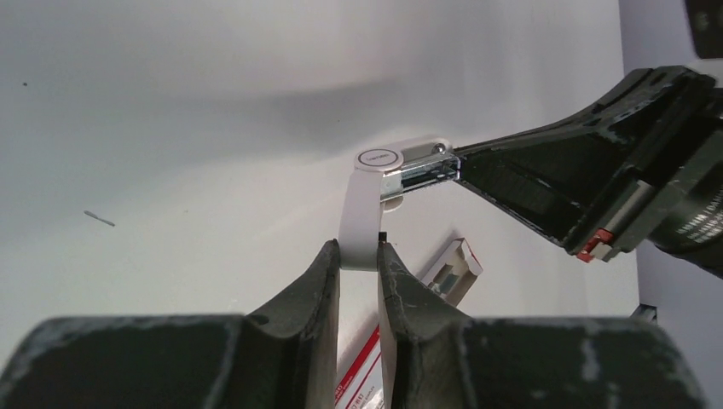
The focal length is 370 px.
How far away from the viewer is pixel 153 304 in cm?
17.4

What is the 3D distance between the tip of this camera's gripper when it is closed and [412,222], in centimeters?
13.2

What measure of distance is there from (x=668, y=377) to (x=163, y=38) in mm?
210

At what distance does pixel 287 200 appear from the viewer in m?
0.214

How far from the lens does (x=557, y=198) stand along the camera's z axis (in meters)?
0.200

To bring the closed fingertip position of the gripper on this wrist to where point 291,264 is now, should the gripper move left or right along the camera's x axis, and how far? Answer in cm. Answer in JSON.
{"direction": "left", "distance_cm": 4.1}

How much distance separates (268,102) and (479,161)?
12.3 centimetres

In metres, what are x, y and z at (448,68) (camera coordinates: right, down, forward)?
(0.067, -0.111, 0.294)

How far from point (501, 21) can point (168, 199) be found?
320 mm

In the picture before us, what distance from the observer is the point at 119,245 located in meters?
0.165

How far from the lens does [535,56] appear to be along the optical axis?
14.70 inches

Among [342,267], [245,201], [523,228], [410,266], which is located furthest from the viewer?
[523,228]

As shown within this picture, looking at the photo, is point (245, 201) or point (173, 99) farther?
point (245, 201)

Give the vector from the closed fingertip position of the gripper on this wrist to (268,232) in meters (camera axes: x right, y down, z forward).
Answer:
(-0.052, -0.003, 0.058)

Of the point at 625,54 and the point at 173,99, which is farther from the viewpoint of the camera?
the point at 625,54

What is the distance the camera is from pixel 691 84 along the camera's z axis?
0.533ft

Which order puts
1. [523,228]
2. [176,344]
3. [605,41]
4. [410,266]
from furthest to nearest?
[605,41]
[523,228]
[410,266]
[176,344]

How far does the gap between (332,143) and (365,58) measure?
6.4 centimetres

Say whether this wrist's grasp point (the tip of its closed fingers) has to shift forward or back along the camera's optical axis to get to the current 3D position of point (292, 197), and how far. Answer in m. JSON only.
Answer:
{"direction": "forward", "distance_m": 0.067}

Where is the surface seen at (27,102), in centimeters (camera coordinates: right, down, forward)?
(-13.4, -4.2, 14.5)

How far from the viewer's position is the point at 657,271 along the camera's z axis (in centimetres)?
61.4

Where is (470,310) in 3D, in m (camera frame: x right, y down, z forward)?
(0.092, 0.090, 0.321)

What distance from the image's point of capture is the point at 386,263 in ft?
0.379

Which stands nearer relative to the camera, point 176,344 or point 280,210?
point 176,344

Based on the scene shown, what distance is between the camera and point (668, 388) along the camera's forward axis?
3.1 cm

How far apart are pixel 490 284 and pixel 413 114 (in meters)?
0.174

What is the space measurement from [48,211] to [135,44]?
0.269 feet
